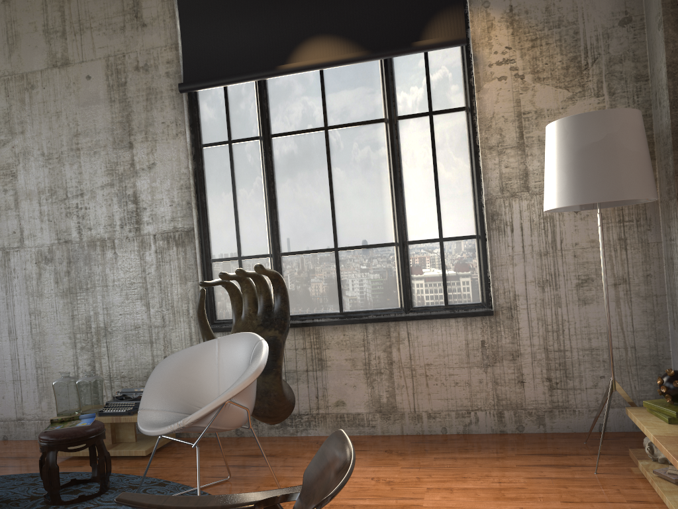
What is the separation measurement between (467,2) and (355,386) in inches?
128

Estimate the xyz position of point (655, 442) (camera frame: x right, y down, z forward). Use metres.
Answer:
(1.70, 0.91, 3.16)

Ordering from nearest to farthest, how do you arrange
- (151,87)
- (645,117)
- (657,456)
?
(657,456) → (645,117) → (151,87)

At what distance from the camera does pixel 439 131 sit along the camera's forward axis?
4.79 m

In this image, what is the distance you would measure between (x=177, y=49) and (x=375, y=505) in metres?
4.13

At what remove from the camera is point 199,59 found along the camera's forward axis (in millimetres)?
5149

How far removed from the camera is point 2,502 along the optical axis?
4.02 metres

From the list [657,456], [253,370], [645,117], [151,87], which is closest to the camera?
[253,370]

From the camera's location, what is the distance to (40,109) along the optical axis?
219 inches

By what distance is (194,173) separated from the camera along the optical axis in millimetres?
5278

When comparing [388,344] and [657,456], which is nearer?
[657,456]

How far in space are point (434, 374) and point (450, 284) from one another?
29.1 inches

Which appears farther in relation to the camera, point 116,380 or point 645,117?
point 116,380

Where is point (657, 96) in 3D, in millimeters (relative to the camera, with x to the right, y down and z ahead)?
(2271, -1263, 4190)

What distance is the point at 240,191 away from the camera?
205 inches

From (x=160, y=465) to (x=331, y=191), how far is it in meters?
2.59

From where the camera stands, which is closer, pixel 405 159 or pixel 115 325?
pixel 405 159

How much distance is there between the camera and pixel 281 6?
4951 millimetres

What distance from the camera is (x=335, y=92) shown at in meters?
4.99

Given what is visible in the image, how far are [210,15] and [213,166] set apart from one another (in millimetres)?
1296

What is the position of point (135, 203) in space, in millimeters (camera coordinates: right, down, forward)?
(-1856, -634, 5351)

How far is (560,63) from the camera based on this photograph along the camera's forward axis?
14.6ft

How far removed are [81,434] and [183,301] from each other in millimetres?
1619
